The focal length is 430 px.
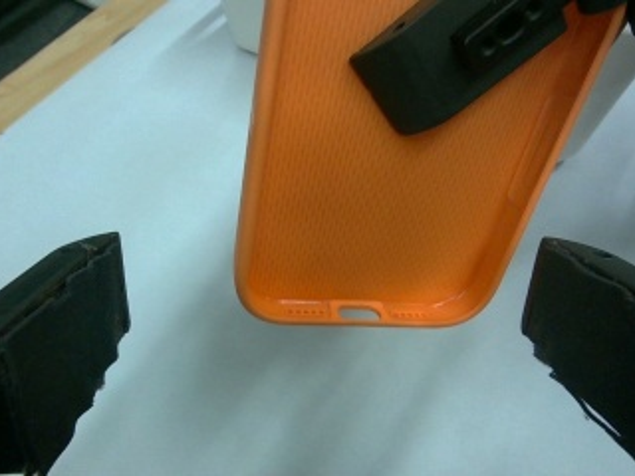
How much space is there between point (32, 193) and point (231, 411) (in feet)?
0.704

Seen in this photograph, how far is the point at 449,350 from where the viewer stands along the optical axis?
220 millimetres

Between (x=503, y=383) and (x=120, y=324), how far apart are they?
188 millimetres

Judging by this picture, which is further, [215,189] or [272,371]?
[215,189]

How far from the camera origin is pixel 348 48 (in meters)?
0.096

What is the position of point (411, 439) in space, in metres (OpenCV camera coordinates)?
(0.043, 0.093, 0.201)

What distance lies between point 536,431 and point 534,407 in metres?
0.010

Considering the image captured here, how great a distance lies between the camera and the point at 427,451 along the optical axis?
19.8 centimetres

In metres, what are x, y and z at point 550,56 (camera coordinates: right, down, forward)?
(0.055, -0.043, 0.106)

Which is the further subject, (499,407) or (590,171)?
(590,171)

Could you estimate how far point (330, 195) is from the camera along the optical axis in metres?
0.111

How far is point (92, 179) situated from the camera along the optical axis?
0.294 metres

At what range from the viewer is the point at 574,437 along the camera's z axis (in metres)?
0.199

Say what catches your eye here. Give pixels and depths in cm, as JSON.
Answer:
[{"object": "case", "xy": [362, 199], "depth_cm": 11.3}]

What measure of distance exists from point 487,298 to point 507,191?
0.032m

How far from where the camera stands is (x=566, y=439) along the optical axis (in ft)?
0.650

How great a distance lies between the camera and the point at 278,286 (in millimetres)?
120

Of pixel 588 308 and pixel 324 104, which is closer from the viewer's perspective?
pixel 588 308
